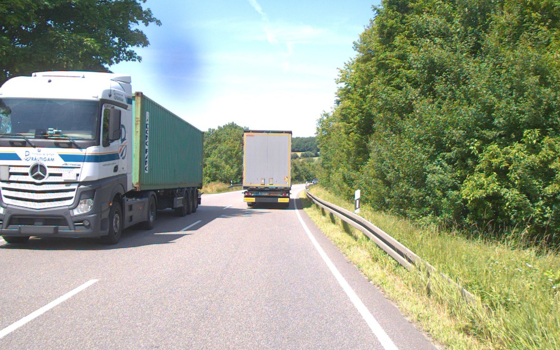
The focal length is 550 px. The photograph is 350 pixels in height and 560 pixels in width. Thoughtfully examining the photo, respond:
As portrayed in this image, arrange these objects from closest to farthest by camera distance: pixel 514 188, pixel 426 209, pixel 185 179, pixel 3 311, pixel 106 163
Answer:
pixel 3 311
pixel 514 188
pixel 106 163
pixel 426 209
pixel 185 179

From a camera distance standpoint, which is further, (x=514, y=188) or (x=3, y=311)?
(x=514, y=188)

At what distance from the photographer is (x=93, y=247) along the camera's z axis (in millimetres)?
12191

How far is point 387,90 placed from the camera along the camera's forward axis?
19.0 meters

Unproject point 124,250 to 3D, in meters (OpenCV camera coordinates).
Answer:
(-3.36, 1.54, 11.76)

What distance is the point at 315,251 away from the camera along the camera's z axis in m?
12.0

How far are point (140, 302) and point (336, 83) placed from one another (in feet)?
102

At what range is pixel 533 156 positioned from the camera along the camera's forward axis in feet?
35.2

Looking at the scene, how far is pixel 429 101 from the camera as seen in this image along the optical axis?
1582cm

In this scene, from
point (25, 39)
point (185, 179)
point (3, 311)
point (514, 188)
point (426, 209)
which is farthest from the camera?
point (185, 179)

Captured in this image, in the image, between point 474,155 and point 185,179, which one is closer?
point 474,155

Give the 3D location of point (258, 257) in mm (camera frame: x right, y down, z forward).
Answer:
(-435, 1561, 10831)

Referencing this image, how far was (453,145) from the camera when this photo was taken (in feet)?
45.3

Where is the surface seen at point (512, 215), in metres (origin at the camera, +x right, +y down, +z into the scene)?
(4.74, 0.79, 11.12)

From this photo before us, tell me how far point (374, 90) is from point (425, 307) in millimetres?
15289

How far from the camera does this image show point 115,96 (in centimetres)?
1308

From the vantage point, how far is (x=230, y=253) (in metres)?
11.4

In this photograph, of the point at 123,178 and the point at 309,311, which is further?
the point at 123,178

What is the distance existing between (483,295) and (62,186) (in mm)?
9972

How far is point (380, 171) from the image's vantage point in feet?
65.8

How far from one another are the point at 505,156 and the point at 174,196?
46.2 feet

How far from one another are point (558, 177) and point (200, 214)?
50.9 feet

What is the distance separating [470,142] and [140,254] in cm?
789
